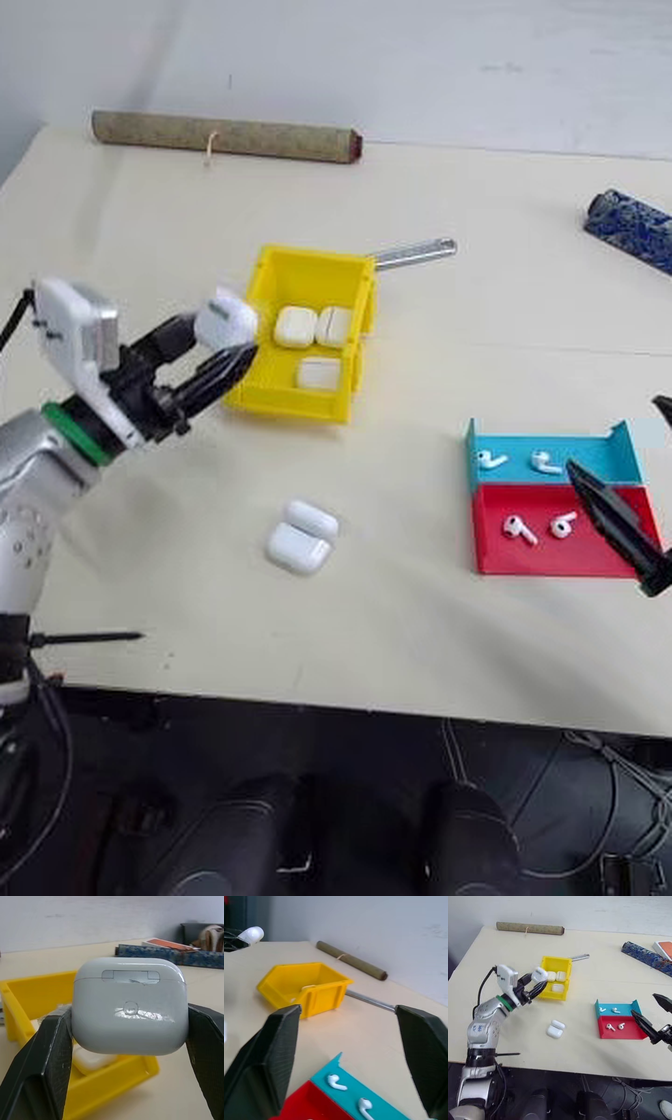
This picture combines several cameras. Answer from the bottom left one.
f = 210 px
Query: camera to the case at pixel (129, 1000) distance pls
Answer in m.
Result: 0.091 m
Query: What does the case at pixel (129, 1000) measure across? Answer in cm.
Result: 5.2 cm
